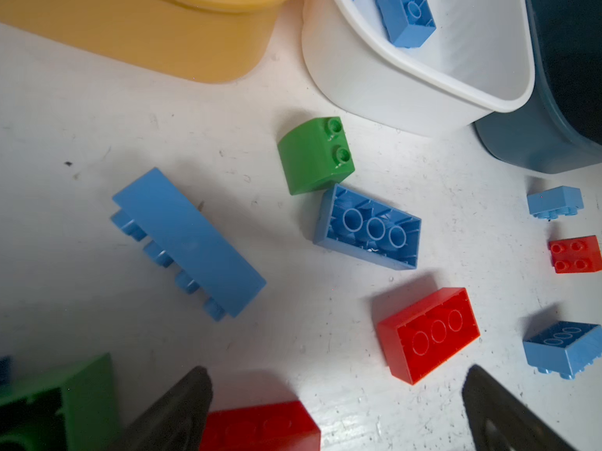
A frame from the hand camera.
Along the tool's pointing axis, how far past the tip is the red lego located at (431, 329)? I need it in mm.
About 57 mm.
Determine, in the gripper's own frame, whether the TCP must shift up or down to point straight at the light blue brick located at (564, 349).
Move the gripper down.
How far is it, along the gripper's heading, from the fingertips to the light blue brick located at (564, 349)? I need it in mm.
78 mm along the approach axis.
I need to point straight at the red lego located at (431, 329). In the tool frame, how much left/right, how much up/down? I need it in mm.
You'd move 61 mm to the right and 38 mm down.
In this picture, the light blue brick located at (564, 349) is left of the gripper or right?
Pretty sure it's right.
